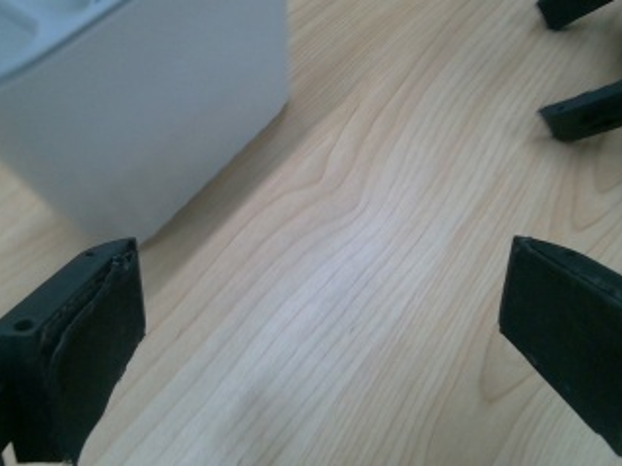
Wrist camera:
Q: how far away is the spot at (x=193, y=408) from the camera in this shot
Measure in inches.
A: 6.8 in
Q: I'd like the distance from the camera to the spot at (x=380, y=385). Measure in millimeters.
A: 178 mm
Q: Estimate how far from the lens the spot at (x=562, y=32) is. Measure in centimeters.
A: 28.5 cm
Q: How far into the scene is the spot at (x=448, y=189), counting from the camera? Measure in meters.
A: 0.224 m
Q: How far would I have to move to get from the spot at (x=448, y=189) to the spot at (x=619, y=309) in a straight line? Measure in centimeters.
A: 16.0 cm
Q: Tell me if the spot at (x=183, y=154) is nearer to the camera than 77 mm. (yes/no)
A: no
